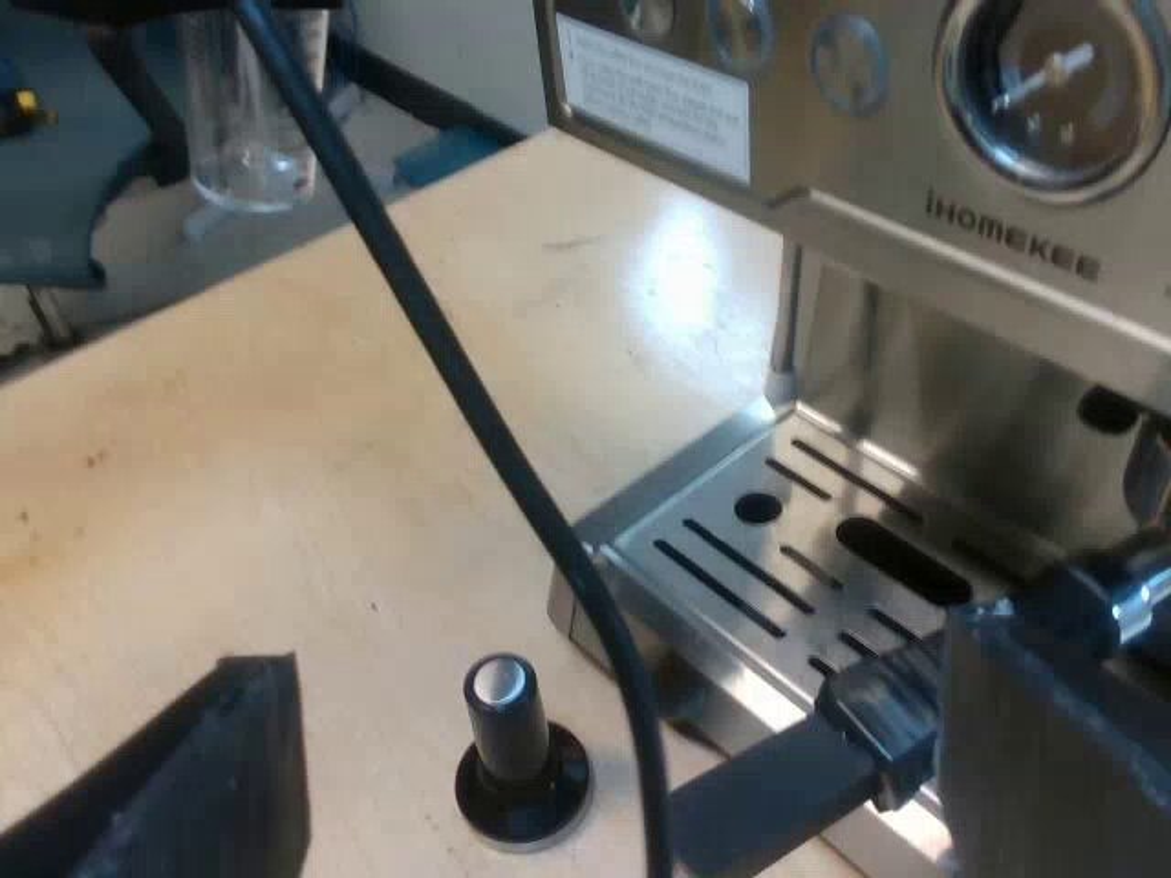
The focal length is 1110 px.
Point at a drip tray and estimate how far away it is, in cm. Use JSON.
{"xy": [732, 547], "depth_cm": 42.3}
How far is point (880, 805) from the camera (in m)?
0.248
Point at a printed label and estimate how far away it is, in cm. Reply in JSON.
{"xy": [654, 94], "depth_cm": 27.2}
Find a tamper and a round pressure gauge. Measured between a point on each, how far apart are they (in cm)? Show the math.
Tamper: at (522, 739), depth ≈ 37.9 cm
Round pressure gauge: at (1052, 83), depth ≈ 19.2 cm
Difference in the image plane ≈ 19.0 cm
Depth difference = 37.9 - 19.2 = 18.7 cm
Total distance = √(difference in the image plane² + depth difference²) = √(19.0² + 18.7²) = 26.7 cm
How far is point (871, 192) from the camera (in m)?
0.235
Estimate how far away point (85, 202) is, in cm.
131.3
